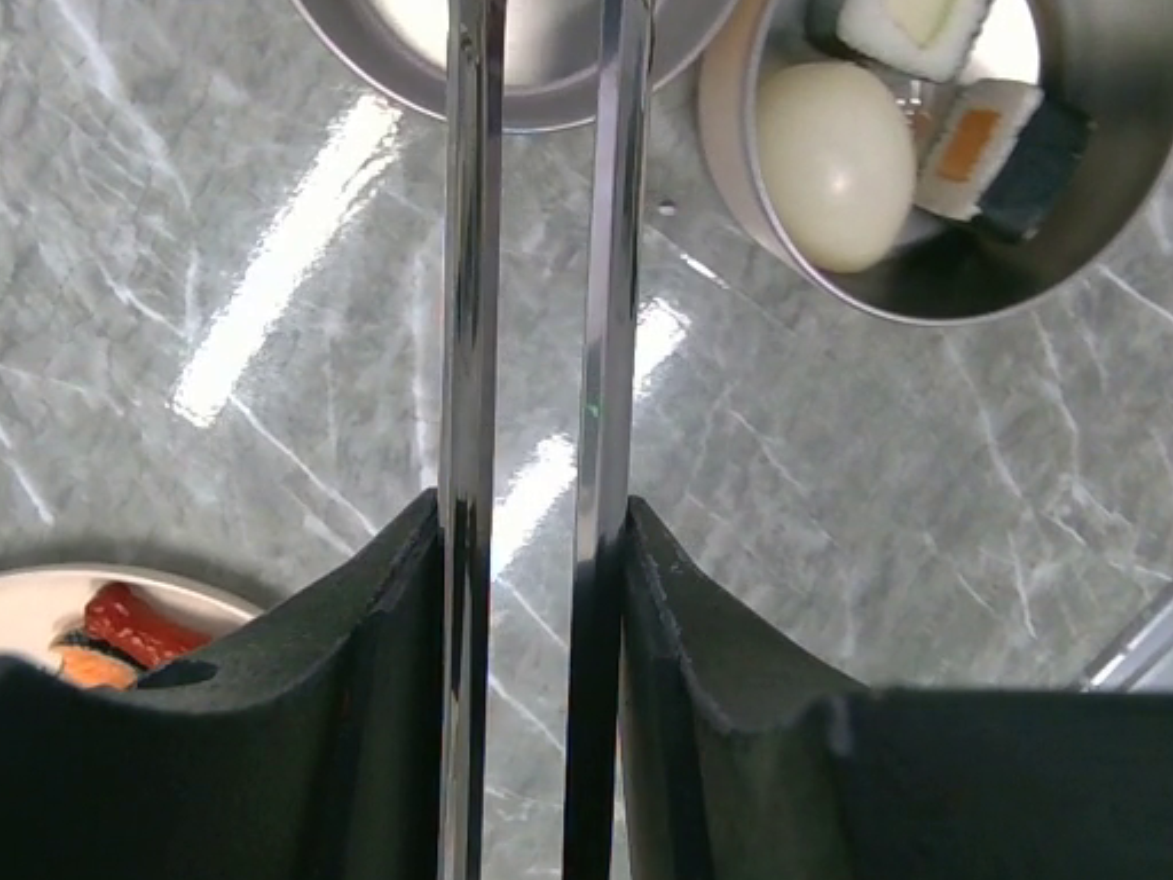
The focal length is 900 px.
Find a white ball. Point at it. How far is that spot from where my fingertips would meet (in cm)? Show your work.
Where the fingertips would meet: at (538, 511), depth ≈ 14.9 cm
White ball: at (835, 145), depth ≈ 23.6 cm
Ahead = object depth - fingertip depth = 23.6 - 14.9 = 8.7 cm
Right of the fingertips ≈ 7.5 cm
Down from the fingertips ≈ -8.6 cm
Straight-line distance = √(ahead² + right² + down²) = √(8.7² + 7.5² + (-8.6)²) = 14.3 cm
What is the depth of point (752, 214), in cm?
24.3
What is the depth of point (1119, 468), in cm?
33.1
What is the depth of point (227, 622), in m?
0.306
